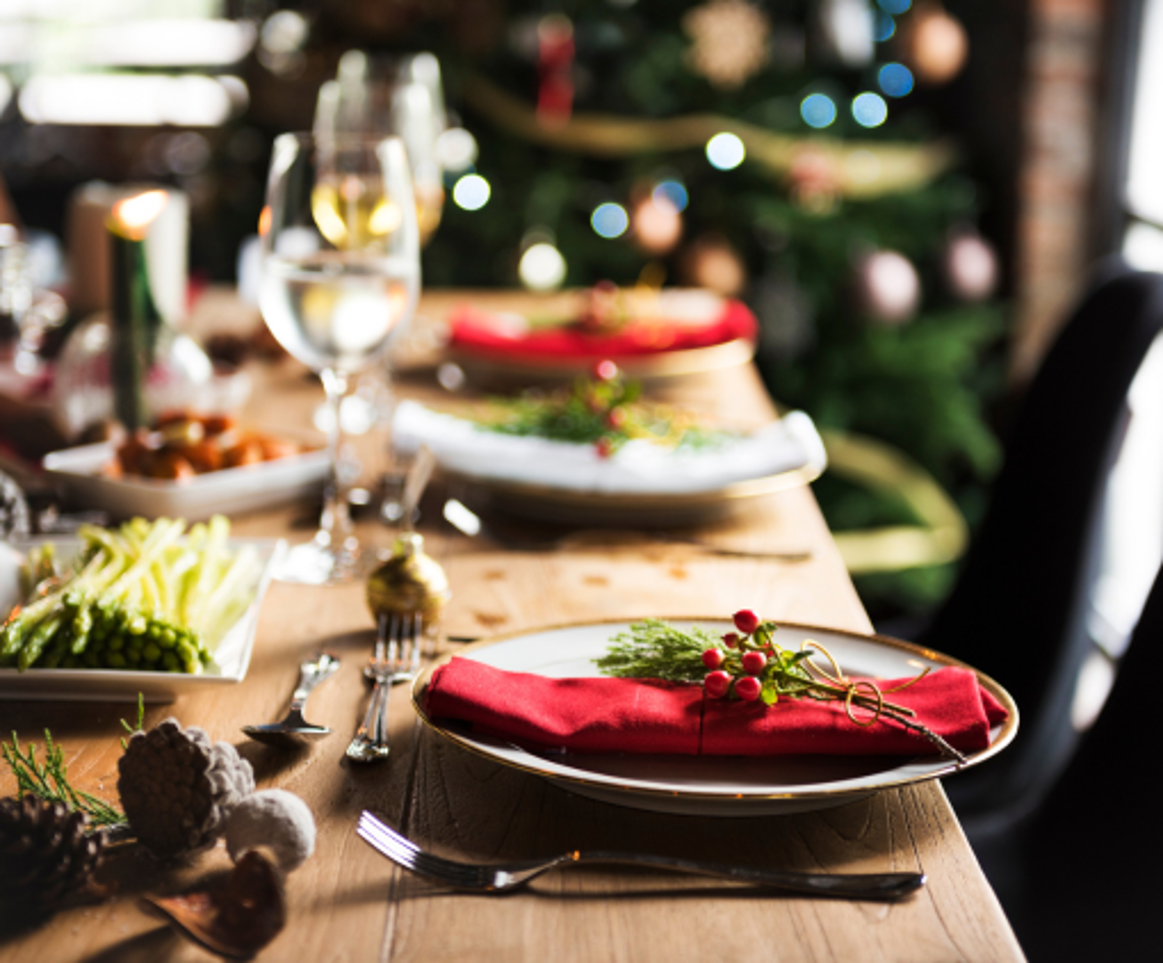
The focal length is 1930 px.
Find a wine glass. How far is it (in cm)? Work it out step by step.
Pixel: (338, 290)
Edges: (329, 583), (343, 140)
Apparent span = sqrt((343 - 329)**2 + (583 - 140)**2) = 443 px
True span ~ 24.5 cm
Distance = focal length * true span / apparent span = 1930 * 24.5 / 443 = 106.7 cm
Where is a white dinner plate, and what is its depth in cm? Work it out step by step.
Pixel: (710, 770)
Edges: (418, 710), (1002, 747)
Apparent span = sqrt((1002 - 418)**2 + (747 - 710)**2) = 585 px
True span ~ 23.5 cm
Distance = focal length * true span / apparent span = 1930 * 23.5 / 585 = 77.5 cm
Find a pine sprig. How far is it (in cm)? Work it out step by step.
Pixel: (774, 672)
Edges: (614, 640), (961, 754)
Apparent span = sqrt((961 - 614)**2 + (754 - 640)**2) = 365 px
True span ~ 16.1 cm
Distance = focal length * true span / apparent span = 1930 * 16.1 / 365 = 85.1 cm
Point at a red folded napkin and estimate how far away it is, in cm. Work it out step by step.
Pixel: (701, 717)
Edges: (427, 703), (997, 722)
Apparent span = sqrt((997 - 427)**2 + (722 - 703)**2) = 570 px
True span ~ 23.3 cm
Distance = focal length * true span / apparent span = 1930 * 23.3 / 570 = 78.9 cm
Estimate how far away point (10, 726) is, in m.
0.844
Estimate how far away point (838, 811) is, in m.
0.782
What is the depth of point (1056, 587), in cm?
147.3
